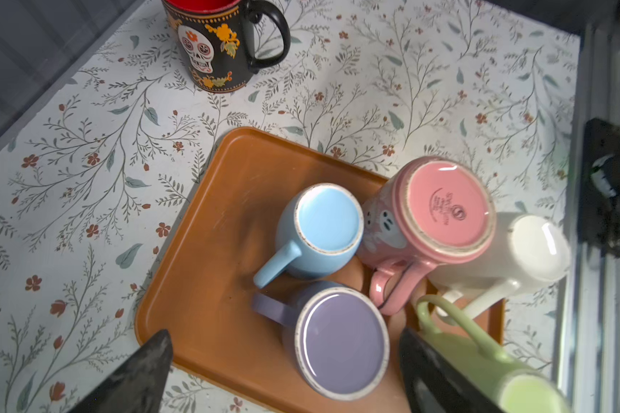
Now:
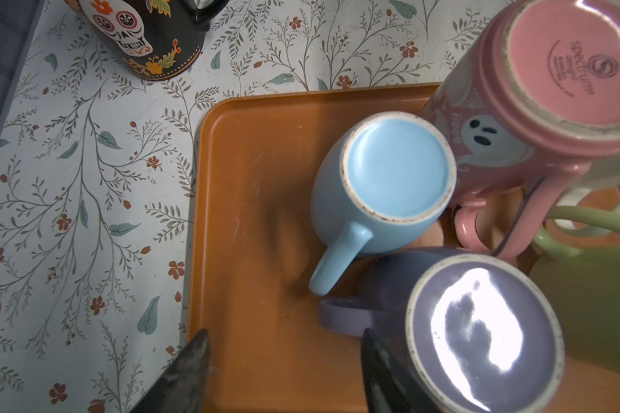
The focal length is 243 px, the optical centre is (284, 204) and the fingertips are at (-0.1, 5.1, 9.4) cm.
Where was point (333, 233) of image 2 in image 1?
[280, 246]
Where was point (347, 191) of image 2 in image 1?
[294, 220]
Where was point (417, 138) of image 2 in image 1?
[346, 207]
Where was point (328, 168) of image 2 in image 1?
[292, 203]
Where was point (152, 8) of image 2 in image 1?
[224, 49]
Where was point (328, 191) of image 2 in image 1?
[287, 217]
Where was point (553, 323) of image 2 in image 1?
[385, 350]
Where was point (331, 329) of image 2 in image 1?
[255, 310]
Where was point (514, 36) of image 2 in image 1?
[416, 175]
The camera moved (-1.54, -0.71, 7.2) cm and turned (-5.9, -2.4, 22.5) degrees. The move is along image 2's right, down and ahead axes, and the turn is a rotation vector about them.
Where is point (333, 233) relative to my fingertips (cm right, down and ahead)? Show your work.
Same point in image 1: (280, 246)
Lens distortion: small
Corrected for the turn = (280, 246) rotated by (5.9, 2.4, -22.5) degrees = (301, 218)
Disparity in x = 301 - 333 = -32 px
Pixels from centre = 301 - 284 = 17 px
Depth = (focal length * move right - pixels from centre * move ahead) / disparity = (243 * (-1.54) - 17 * 7.2) / (-32) = (-374.22 - 122.4) / (-32) = -496.62 / (-32) = 15.5 cm
Right of the camera: about 3.1 cm
Down from the camera: about 1.7 cm
Offset = (right, down, depth) - fingertips = (3.1, 1.7, 15.5) - (-0.1, 5.1, 9.4) = (3.2, -3.4, 6.1) cm
Between the fingers? no
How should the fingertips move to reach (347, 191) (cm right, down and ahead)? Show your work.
Same point in image 1: (294, 220)
Lens distortion: small
Corrected for the turn = (294, 220) rotated by (5.9, 2.4, -22.5) degrees = (304, 189)
Disparity in x = 304 - 347 = -43 px
Pixels from centre = 304 - 284 = 20 px
Depth = (focal length * move right - pixels from centre * move ahead) / disparity = (243 * (-1.54) - 20 * 7.2) / (-43) = (-374.22 - 144) / (-43) = -518.22 / (-43) = 12.1 cm
Right of the camera = (x - centre x) * depth / focal length = (347 - 284) * 12.1 / 243 = 3.1 cm
Down from the camera = (y - centre y) * depth / focal length = (191 - 204) * 12.1 / 243 = -0.6 cm
Offset = (right, down, depth) - fingertips = (3.1, -0.6, 12.1) - (-0.1, 5.1, 9.4) = (3.2, -5.7, 2.7) cm
Between the fingers? no
